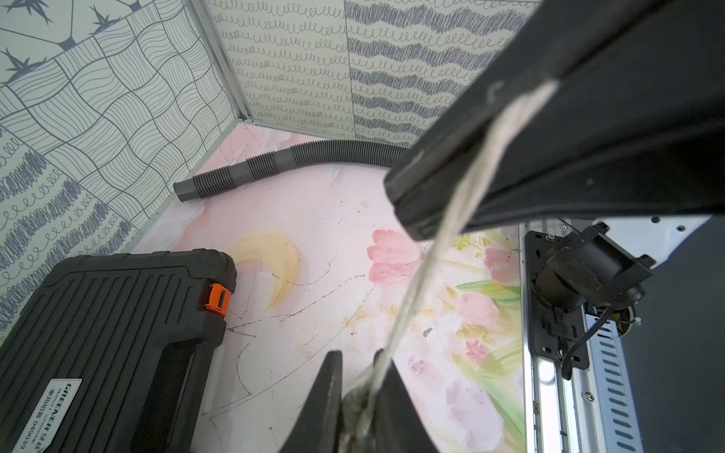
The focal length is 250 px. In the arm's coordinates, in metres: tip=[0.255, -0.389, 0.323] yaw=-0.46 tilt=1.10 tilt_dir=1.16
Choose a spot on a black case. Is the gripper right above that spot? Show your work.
Black case: at (117, 324)
Where the gripper would land: (382, 402)
Offset right in the image ~ -0.352 m
Offset up in the image ~ 0.081 m
Image right, in the arm's axes = (cos(yaw), sin(yaw)) = (cos(-0.46), sin(-0.46)) = (0.896, -0.444)
Image up, in the arm's axes = (-sin(yaw), cos(yaw)) = (0.444, 0.896)
Move = offset right * image right + offset up * image up = -0.352 * (0.896, -0.444) + 0.081 * (0.444, 0.896) = (-0.279, 0.229) m
Target = tip + move = (0.255, -0.389) + (-0.279, 0.229) = (-0.024, -0.160) m
Length of the move = sqrt((-0.279)**2 + 0.229**2) = 0.361 m
Lined up (within 0.02 m)? 0.361 >= 0.02, so no
